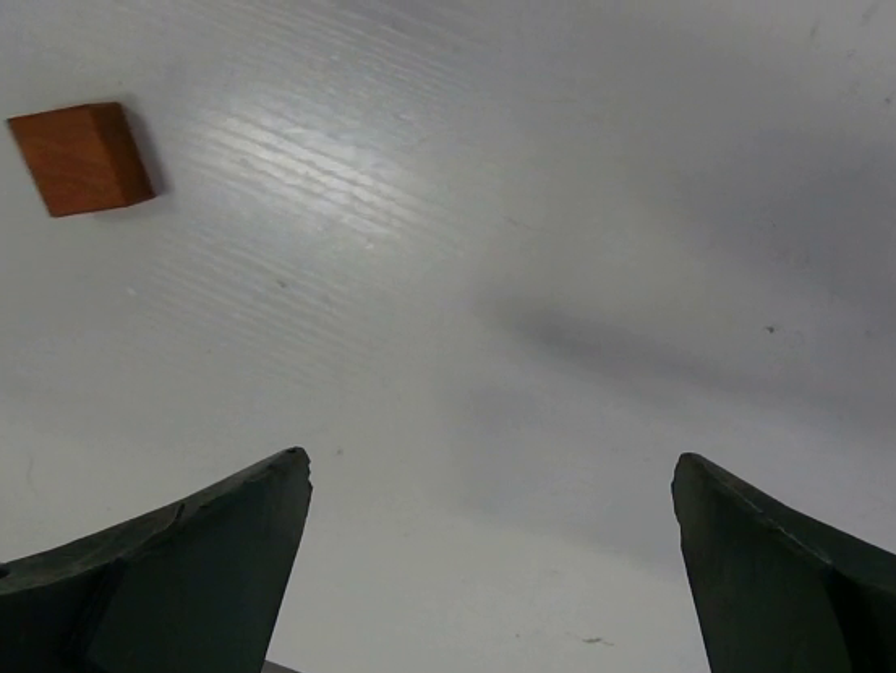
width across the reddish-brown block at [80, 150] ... 0.032 m.
